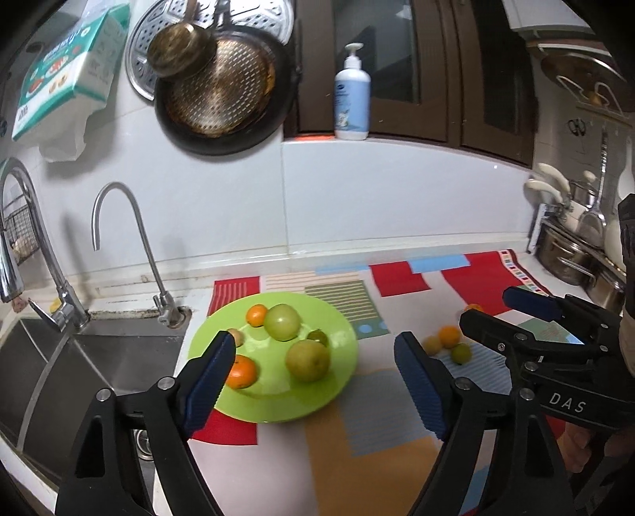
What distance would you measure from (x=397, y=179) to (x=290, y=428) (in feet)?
1.399

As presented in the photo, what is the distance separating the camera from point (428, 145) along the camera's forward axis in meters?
0.416

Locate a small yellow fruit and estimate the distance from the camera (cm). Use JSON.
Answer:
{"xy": [431, 344], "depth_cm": 28.4}

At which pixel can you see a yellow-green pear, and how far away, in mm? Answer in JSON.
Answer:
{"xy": [308, 360], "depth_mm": 246}

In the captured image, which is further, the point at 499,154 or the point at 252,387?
the point at 499,154

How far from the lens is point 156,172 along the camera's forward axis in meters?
0.332

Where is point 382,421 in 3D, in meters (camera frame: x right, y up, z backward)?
(0.073, -0.162, -0.217)

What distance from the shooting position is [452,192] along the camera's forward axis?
43.9 cm

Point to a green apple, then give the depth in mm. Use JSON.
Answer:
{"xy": [282, 322], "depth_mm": 303}

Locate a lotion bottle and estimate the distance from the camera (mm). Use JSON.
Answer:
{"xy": [352, 95], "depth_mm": 327}

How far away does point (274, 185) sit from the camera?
386 millimetres

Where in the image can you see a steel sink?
(79, 369)

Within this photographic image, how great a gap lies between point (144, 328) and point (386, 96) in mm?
652

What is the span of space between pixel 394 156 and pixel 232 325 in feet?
1.281

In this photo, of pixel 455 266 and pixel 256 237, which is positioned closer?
pixel 256 237

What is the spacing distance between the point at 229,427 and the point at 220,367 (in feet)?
0.594

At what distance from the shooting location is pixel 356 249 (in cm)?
46.6

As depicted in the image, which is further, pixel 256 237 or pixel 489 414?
pixel 256 237

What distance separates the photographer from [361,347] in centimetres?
31.2

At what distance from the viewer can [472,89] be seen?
36.9 cm

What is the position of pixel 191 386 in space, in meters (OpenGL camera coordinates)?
(-0.043, -0.041, -0.070)

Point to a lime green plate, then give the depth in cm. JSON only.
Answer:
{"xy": [341, 381], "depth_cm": 24.9}

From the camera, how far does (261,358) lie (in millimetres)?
295
